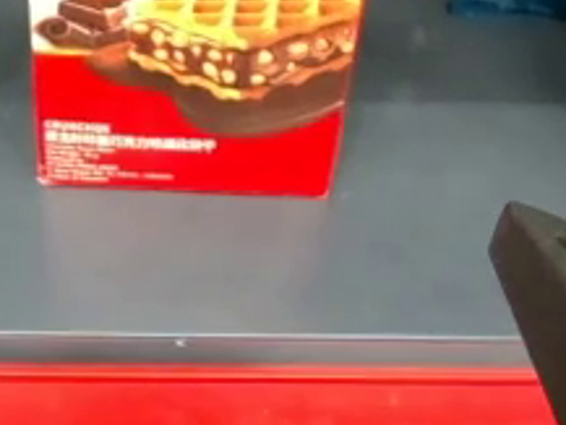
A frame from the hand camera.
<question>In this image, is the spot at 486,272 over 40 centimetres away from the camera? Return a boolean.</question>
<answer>False</answer>
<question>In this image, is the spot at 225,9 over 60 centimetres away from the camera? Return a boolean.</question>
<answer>False</answer>
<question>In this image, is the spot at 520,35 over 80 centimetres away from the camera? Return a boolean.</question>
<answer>False</answer>
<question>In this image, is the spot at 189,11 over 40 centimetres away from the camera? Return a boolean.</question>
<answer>False</answer>
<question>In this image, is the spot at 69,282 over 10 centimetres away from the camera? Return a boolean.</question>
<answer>True</answer>
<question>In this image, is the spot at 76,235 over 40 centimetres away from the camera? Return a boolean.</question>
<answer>False</answer>
